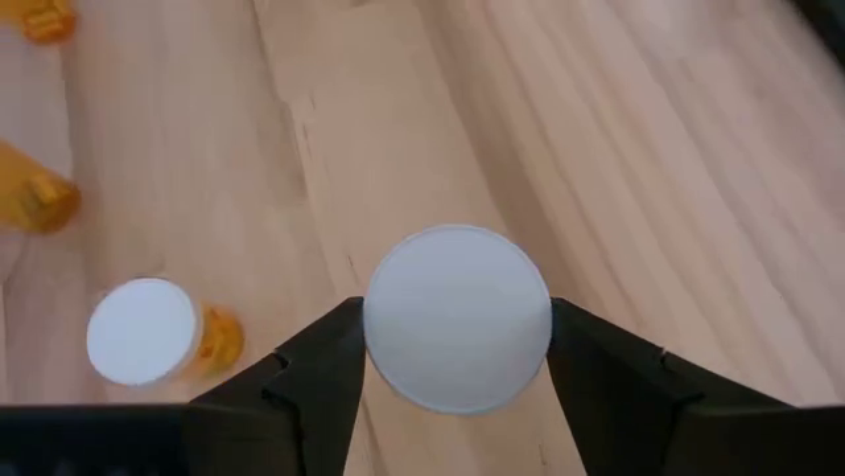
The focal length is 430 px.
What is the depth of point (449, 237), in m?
0.100
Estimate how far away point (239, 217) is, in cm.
26.4
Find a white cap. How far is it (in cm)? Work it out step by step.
Pixel: (456, 303)
Edges: (363, 319), (551, 319)
Size in the image = 551 - 363 = 188 px
Real size ≈ 4.2 cm
Depth = focal length * real size / size in the image = 430 * 4.2 / 188 = 9.6 cm
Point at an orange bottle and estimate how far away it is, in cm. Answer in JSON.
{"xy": [40, 197], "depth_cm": 24.8}
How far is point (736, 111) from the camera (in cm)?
29.4
